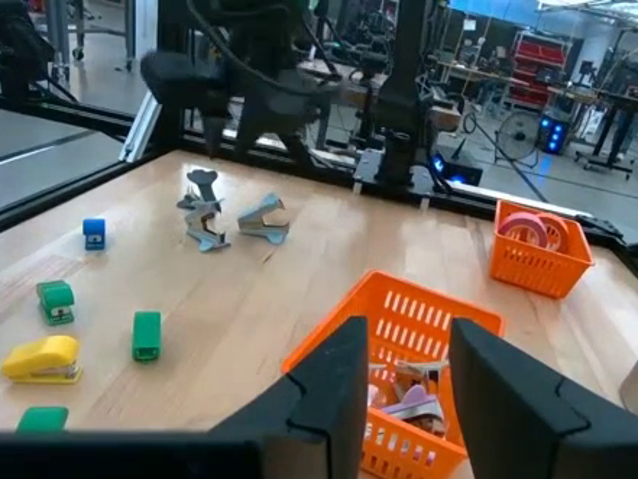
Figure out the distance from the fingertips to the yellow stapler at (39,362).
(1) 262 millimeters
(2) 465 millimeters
(1)
